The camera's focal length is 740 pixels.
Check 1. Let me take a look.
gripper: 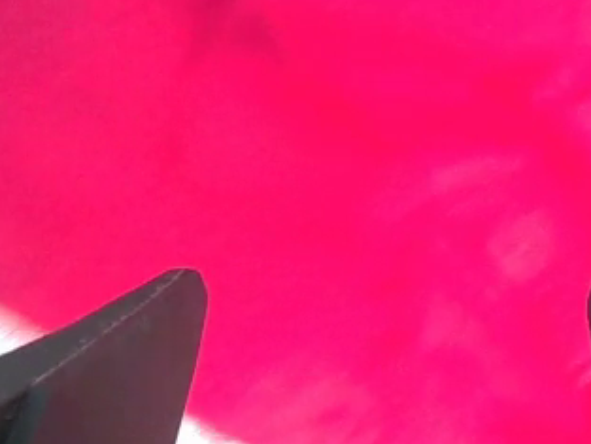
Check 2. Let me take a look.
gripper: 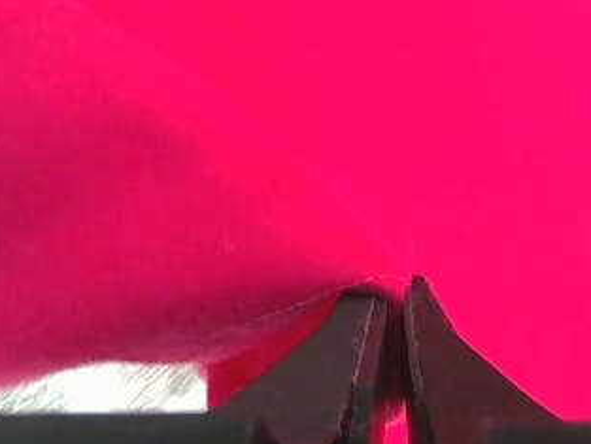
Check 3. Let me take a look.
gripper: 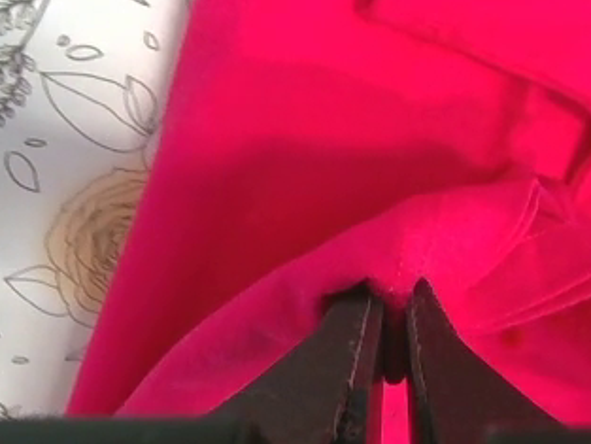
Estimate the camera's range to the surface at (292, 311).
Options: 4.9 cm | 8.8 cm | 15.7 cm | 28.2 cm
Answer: 15.7 cm
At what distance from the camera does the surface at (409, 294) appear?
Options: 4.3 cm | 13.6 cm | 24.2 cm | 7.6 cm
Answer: 13.6 cm
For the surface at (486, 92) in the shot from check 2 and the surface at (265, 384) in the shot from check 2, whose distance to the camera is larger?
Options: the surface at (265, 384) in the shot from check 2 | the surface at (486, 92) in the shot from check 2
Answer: the surface at (486, 92) in the shot from check 2
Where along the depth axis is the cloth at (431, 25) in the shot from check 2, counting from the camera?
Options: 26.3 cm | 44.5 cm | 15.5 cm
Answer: 26.3 cm
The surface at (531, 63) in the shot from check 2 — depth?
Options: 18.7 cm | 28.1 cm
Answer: 28.1 cm
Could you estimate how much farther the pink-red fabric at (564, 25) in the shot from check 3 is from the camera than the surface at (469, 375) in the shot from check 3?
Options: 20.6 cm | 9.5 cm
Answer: 9.5 cm
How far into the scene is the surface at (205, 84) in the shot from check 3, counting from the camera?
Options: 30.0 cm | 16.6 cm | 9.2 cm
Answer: 16.6 cm
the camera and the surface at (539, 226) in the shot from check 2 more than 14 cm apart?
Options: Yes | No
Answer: Yes
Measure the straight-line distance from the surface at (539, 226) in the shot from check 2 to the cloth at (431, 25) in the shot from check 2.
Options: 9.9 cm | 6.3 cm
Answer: 9.9 cm
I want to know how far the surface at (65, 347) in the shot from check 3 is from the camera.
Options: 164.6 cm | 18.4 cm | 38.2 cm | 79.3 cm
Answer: 18.4 cm
